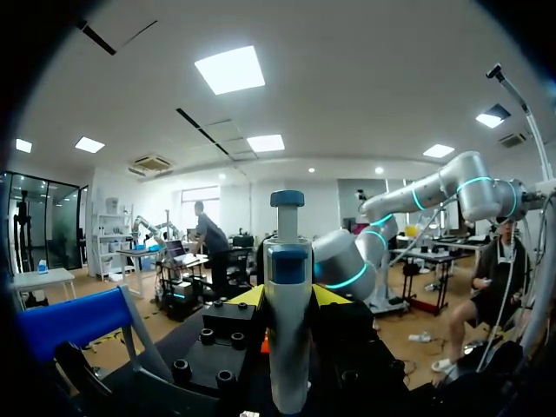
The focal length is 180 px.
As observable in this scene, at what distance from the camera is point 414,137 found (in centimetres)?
258.6

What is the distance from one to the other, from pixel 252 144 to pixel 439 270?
14.427ft

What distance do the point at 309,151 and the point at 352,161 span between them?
1.029m

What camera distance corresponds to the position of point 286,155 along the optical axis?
379.9cm

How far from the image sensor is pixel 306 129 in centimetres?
271.2

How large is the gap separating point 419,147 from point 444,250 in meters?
2.362

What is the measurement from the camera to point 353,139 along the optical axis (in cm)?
300.9

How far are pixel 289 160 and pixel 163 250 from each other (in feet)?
9.845

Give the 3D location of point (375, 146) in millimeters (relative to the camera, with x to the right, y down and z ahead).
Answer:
(1790, -1431, 3217)

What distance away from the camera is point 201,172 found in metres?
4.076

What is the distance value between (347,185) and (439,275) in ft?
12.252

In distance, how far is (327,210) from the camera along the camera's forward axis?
17.547 ft

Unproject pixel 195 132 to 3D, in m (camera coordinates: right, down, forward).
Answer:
(-1.432, -1.339, 2.433)

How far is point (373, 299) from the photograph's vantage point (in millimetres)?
2124

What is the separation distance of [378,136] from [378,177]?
2.581m

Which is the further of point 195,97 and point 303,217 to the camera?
point 303,217

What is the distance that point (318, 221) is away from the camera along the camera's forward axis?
17.412 feet

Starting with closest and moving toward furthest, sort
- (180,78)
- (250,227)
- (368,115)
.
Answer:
(180,78) → (368,115) → (250,227)

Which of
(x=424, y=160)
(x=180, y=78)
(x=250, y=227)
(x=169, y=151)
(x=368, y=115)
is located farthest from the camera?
(x=250, y=227)

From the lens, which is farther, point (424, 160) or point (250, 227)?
point (250, 227)

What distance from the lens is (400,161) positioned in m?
3.659

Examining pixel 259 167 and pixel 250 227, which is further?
pixel 250 227

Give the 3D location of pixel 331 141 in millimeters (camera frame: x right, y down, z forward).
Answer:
(823, -1406, 3134)
